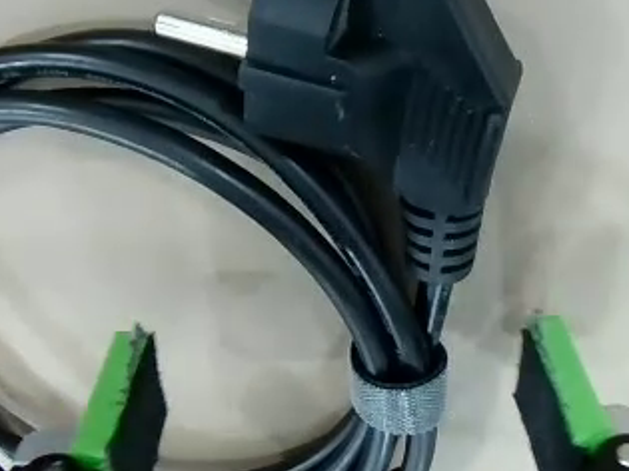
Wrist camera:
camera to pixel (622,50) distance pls Depth: 12 centimeters.
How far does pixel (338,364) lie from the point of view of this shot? About 17 centimeters.
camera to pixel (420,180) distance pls It's roughly 11 centimeters from the lens.
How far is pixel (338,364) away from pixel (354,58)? approx 9 centimeters
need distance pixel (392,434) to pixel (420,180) Looks like 7 centimeters.
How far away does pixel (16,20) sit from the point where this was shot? Looks like 13 centimeters.
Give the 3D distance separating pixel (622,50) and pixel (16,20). ~12 centimeters
